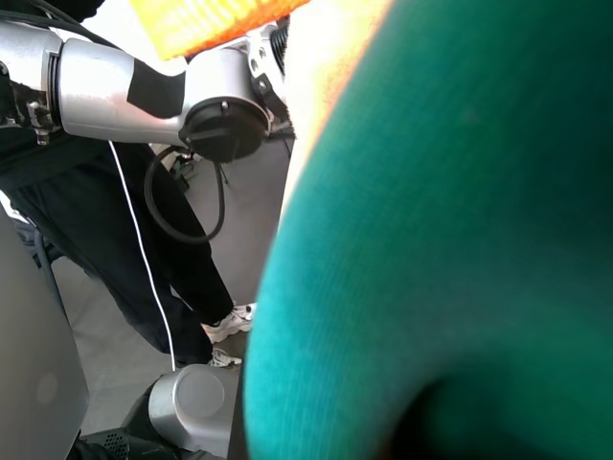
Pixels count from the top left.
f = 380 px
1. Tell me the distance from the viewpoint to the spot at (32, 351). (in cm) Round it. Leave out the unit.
19
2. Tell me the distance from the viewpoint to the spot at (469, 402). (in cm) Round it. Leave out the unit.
6
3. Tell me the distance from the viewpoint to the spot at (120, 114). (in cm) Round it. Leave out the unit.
29
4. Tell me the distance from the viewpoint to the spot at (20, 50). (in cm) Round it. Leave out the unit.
27
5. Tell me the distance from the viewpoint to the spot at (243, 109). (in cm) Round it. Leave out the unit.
29
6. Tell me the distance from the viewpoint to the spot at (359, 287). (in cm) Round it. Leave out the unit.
5
